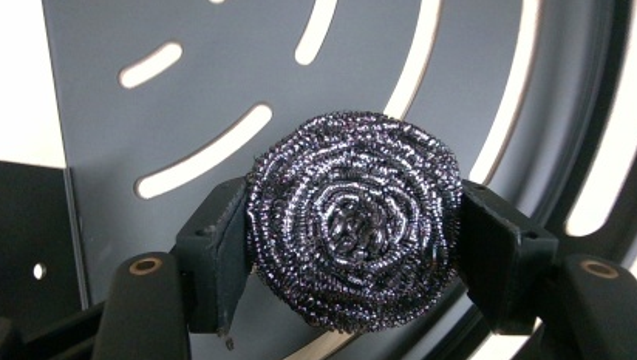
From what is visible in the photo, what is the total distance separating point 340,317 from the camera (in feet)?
0.27

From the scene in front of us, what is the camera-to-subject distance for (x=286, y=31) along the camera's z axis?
0.13 metres

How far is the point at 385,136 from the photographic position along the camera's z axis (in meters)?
0.08

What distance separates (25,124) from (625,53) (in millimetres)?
234

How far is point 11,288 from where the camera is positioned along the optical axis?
0.298ft

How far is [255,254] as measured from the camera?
0.09m

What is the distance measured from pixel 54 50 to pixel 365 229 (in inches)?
5.18

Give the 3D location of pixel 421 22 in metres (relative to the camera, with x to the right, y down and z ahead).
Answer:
(0.040, -0.062, 0.131)

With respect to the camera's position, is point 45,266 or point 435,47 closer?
point 45,266

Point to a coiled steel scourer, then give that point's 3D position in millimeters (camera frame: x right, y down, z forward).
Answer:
(354, 229), at (9, 12, 82)

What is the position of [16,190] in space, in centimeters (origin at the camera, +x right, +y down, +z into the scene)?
(-8.8, 0.3, 9.7)

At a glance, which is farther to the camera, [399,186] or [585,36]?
[585,36]

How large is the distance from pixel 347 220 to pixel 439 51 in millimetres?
87

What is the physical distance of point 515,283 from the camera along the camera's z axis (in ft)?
0.23

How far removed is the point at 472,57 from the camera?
131 mm

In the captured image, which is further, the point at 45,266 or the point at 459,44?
the point at 459,44

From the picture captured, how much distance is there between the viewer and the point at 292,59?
12.8 centimetres
